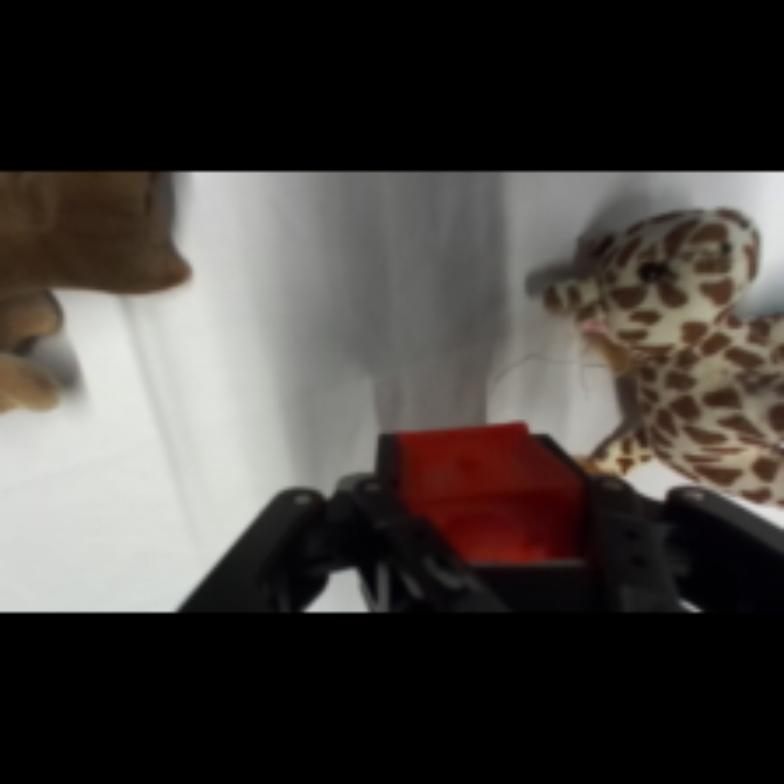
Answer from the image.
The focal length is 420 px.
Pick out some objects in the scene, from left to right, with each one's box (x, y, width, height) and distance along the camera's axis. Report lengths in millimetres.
- brown plush toy: [0, 172, 189, 241]; 164 mm
- giraffe plush toy: [546, 210, 238, 298]; 162 mm

